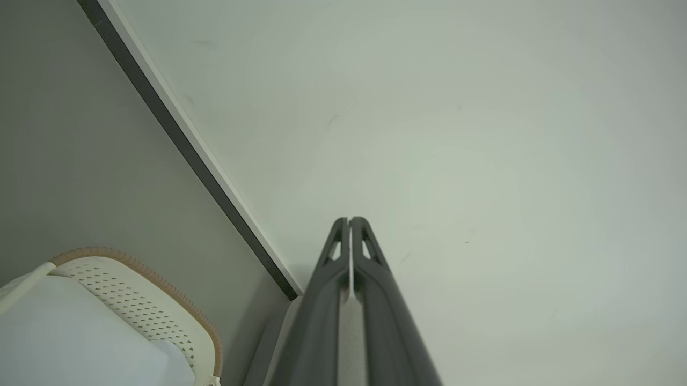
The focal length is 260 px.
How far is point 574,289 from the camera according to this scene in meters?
0.70

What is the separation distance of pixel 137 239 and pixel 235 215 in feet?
0.77

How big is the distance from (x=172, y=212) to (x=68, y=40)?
33.5 centimetres

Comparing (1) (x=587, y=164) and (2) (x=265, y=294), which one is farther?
(2) (x=265, y=294)

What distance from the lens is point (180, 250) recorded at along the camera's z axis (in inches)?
21.09

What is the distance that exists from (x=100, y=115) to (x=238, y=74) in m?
0.24

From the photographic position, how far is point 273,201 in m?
0.66

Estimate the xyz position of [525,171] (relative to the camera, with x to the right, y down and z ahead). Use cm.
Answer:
(37.9, -2.8, 52.8)

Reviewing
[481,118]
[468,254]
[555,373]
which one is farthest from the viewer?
[555,373]

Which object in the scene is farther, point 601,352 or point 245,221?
point 601,352

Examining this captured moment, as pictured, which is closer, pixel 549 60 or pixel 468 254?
pixel 549 60

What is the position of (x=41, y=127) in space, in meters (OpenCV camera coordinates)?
(-0.426, -0.082, 0.359)

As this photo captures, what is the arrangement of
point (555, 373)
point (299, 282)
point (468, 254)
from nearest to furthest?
point (468, 254) → point (299, 282) → point (555, 373)

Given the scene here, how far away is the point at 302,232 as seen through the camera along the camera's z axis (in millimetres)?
712

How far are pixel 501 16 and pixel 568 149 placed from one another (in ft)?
0.93

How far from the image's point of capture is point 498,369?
1008 millimetres

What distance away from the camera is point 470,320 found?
856 millimetres

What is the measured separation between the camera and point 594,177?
50.6 cm

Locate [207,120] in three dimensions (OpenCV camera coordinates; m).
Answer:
(-0.275, -0.136, 0.552)

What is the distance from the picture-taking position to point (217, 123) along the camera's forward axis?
21.74 inches

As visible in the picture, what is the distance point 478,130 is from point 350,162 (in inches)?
10.09

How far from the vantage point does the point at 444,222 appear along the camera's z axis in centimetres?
63.1

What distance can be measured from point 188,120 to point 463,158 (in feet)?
1.89
